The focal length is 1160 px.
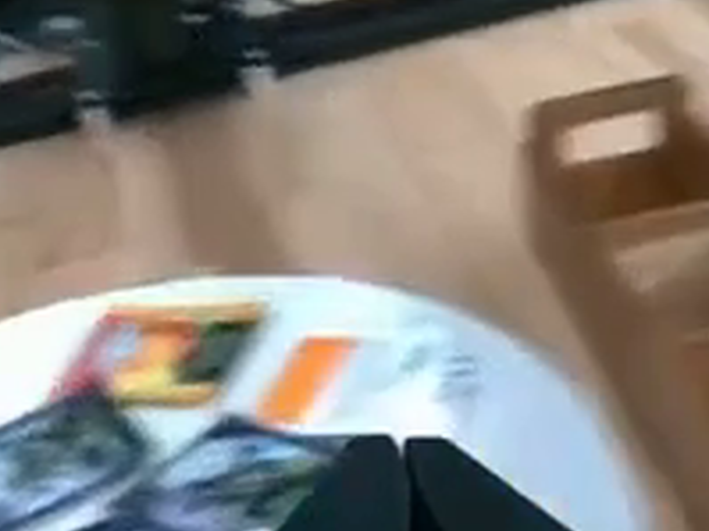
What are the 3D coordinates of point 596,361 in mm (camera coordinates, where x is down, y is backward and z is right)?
(36, -436, 90)

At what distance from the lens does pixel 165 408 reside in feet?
1.51

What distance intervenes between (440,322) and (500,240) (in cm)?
7.0

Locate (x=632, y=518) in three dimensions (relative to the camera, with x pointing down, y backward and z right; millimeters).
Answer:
(80, -368, 88)

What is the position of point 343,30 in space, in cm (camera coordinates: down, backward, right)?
(-15.8, -78.2, -0.8)

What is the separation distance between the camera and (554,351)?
0.45 meters

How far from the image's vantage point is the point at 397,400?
43.8cm

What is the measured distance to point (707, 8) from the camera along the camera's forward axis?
742 millimetres

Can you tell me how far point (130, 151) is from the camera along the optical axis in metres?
0.70

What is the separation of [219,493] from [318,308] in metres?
0.12

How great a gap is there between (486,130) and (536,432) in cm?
26.4

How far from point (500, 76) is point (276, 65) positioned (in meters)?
0.16

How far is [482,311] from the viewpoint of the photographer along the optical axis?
485mm

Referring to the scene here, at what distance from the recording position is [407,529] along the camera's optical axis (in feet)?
0.28

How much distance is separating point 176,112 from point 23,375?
0.939ft

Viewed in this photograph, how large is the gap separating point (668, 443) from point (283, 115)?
403 millimetres

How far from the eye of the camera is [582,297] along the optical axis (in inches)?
17.50

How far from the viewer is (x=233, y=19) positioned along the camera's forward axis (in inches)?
30.05
